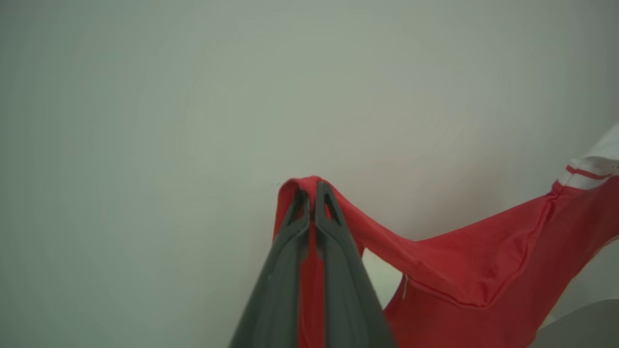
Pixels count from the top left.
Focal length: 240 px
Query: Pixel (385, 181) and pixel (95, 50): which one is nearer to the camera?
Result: Pixel (95, 50)
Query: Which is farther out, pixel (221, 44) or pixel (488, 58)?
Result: Pixel (488, 58)
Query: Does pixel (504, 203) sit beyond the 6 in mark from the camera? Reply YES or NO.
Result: YES
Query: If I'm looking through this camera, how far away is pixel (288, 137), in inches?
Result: Approximately 9.3 in
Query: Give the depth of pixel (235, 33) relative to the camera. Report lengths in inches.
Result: Approximately 8.0 in
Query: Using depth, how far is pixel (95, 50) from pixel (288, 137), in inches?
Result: Approximately 6.8 in
